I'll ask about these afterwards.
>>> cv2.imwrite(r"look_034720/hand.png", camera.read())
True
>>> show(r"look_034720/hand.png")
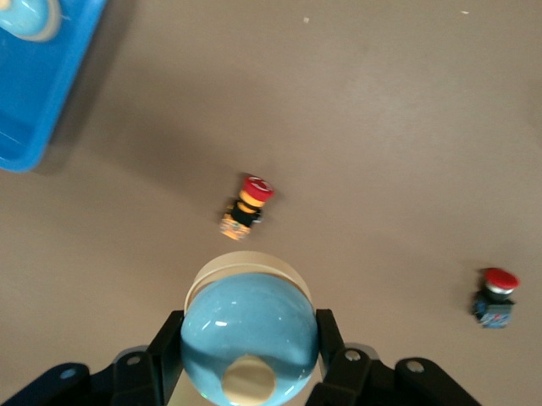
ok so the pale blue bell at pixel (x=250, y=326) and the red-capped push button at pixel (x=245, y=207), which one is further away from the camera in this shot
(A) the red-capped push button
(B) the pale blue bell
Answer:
(A)
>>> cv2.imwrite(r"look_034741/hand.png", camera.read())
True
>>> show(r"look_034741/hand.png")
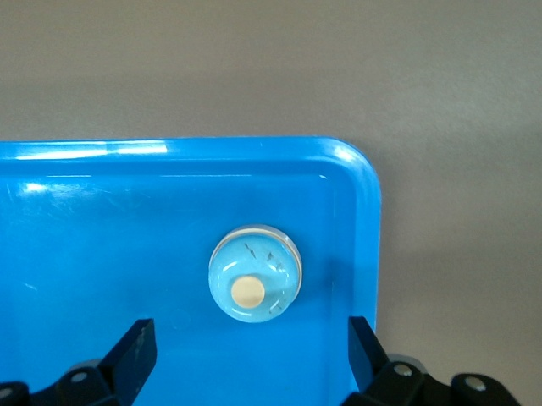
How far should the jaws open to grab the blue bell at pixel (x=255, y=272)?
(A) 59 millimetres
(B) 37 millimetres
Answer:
(A)
